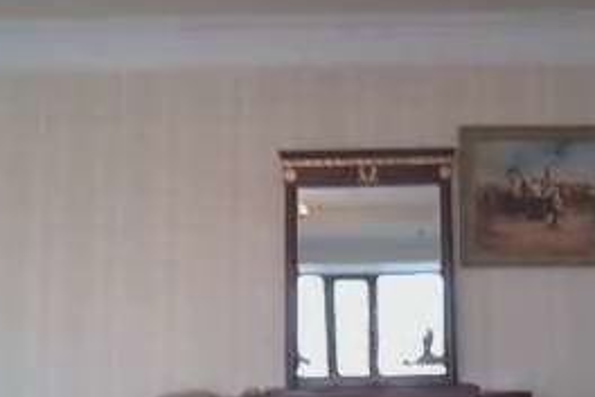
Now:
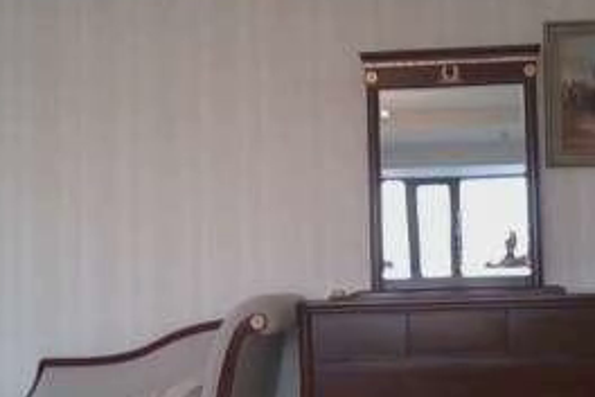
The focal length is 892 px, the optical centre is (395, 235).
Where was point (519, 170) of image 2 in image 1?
[435, 268]
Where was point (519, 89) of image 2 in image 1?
[435, 189]
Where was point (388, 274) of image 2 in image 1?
[303, 371]
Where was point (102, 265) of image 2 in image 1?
[6, 359]
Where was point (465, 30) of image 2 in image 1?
[383, 132]
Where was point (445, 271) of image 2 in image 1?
[361, 369]
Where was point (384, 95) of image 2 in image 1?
[302, 192]
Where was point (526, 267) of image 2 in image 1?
[441, 365]
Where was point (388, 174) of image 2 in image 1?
[305, 270]
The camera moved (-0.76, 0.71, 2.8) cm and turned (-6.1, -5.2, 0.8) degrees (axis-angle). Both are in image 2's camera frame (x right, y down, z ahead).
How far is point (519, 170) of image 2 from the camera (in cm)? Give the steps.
In image 1: (435, 268)
Lens distortion: small
Without the rotation = (435, 268) rotated by (6.1, 5.2, -0.8) degrees = (517, 172)
Shift in x = 517 - 519 = -2 px, too small to triangulate
Estimated depth ≈ 354.3 cm
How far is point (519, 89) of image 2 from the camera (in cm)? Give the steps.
In image 1: (435, 189)
Lens distortion: small
Without the rotation = (435, 189) rotated by (6.1, 5.2, -0.8) degrees = (516, 91)
Shift in x = 516 - 519 = -3 px, too small to triangulate
Estimated depth ≈ 355.3 cm
